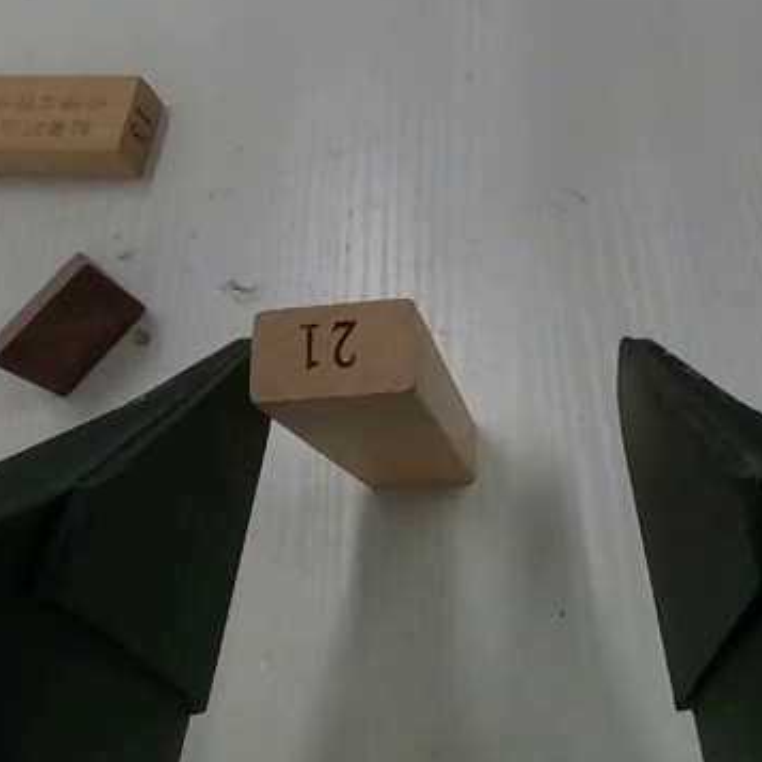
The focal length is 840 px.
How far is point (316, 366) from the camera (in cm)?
12.0
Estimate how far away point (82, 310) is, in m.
0.196
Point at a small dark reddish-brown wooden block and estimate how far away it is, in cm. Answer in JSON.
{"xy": [69, 323], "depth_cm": 19.5}
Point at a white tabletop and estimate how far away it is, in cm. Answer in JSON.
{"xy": [637, 65], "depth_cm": 22.4}
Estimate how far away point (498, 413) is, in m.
0.190
